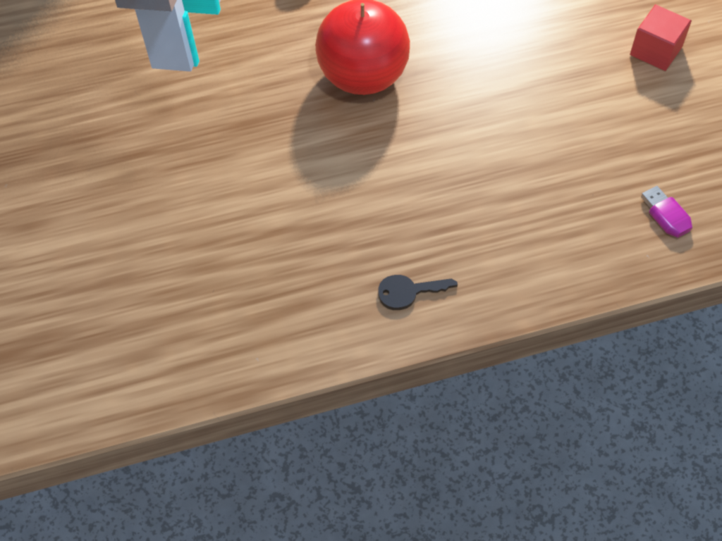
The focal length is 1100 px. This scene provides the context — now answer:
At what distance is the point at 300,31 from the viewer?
77.4cm

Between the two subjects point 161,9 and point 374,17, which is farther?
point 374,17

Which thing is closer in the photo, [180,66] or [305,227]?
[180,66]

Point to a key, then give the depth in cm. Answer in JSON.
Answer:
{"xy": [408, 290], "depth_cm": 66.0}

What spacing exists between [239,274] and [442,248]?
0.13 metres

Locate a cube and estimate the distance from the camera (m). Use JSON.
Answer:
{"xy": [660, 37], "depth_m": 0.733}

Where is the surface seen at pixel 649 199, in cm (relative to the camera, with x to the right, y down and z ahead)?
(18.1, -4.5, 69.0)

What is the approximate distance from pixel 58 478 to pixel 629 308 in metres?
0.35

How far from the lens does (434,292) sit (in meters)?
0.66

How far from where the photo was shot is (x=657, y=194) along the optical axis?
69.2 cm

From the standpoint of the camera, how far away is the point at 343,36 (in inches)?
27.56

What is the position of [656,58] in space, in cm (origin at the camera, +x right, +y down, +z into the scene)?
(20.1, -14.4, 74.8)

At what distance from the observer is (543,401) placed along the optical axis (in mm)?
1645

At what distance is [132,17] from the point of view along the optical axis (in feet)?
2.56

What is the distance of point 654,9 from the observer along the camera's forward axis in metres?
0.75

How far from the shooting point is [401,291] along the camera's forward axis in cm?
66.0

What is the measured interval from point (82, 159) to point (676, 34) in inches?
15.81

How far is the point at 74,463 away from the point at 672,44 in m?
0.46

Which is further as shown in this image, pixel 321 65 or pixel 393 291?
pixel 321 65
